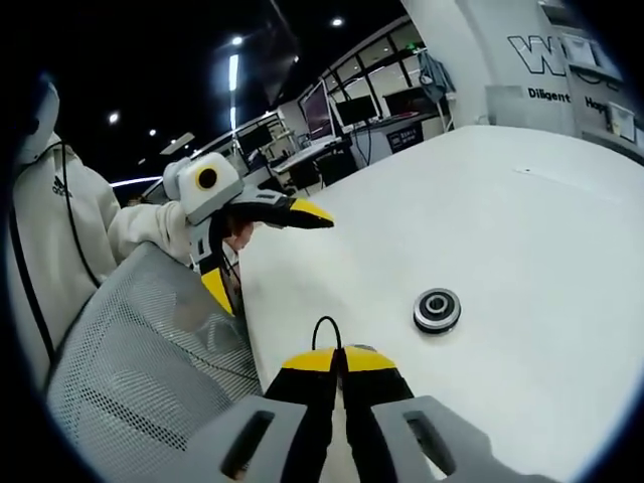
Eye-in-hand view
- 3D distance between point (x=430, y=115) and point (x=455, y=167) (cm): 214.8
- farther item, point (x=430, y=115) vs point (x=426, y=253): point (x=430, y=115)
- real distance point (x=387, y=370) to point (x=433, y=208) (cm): 30.5
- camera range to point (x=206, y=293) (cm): 27.8
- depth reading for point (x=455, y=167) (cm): 42.2
